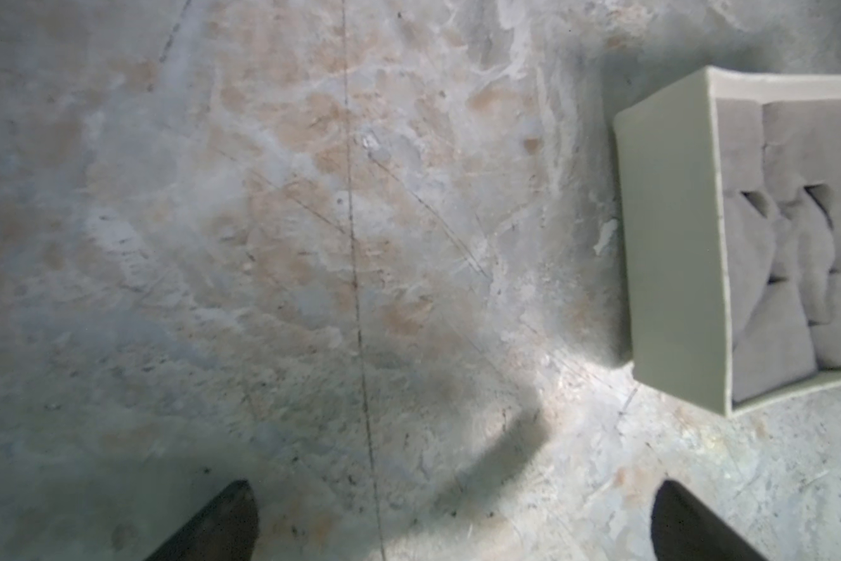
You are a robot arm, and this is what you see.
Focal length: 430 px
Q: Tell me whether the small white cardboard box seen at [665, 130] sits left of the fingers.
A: No.
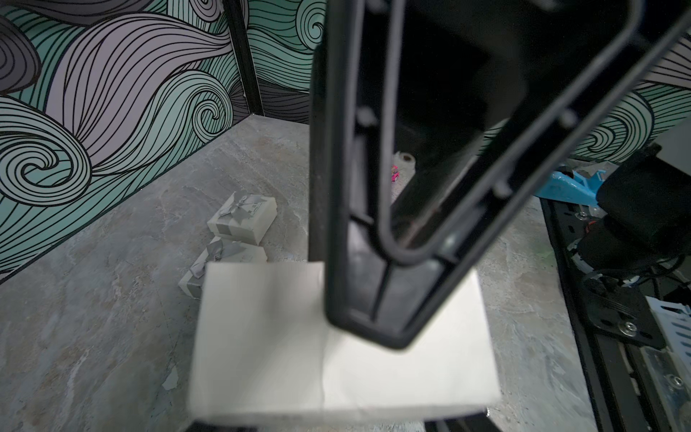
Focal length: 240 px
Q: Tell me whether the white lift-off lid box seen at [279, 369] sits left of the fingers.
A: Yes.
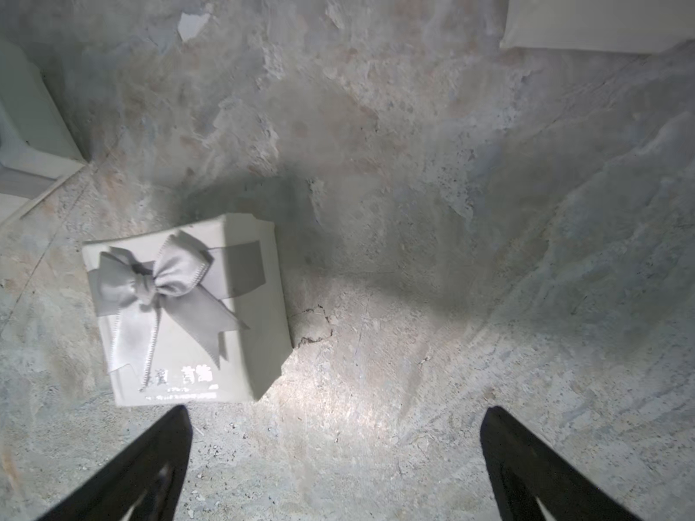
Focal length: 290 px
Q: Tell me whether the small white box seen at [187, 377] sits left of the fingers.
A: Yes.
